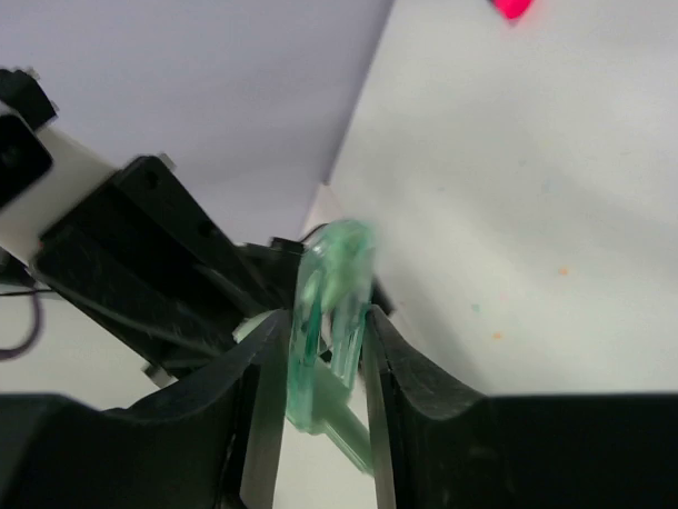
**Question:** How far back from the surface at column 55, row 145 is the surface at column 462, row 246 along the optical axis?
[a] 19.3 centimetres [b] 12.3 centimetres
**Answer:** [a]

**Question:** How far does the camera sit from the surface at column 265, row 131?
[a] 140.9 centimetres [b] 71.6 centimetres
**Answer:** [b]

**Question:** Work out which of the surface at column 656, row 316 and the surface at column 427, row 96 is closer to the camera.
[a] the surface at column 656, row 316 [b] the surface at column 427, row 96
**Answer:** [a]

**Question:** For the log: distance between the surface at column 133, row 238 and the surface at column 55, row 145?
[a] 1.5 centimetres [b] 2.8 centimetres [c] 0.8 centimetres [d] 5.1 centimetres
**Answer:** [d]

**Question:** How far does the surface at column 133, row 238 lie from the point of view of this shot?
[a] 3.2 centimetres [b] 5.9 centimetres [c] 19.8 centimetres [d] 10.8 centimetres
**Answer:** [c]

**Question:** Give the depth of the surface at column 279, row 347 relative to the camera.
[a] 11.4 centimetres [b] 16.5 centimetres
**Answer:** [a]

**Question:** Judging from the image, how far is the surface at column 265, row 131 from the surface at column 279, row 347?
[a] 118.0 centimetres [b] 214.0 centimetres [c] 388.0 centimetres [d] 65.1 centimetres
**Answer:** [d]

